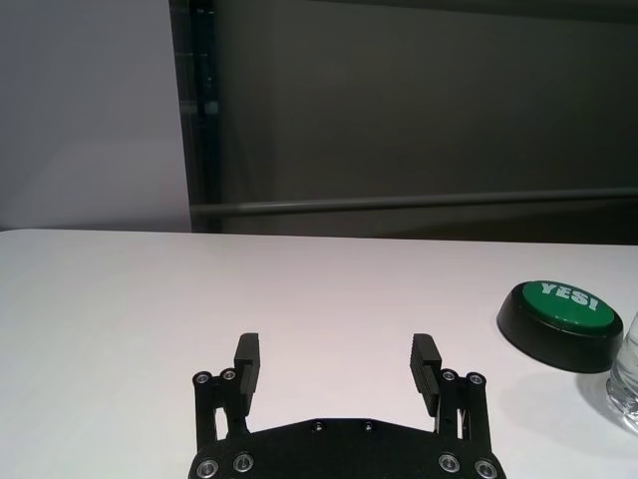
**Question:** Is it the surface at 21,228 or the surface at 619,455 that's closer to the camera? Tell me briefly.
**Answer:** The surface at 619,455.

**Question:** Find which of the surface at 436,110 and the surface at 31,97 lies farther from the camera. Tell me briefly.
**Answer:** The surface at 436,110 is the more distant one.

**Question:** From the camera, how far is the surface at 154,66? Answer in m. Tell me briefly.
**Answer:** Estimated at 0.400 m.

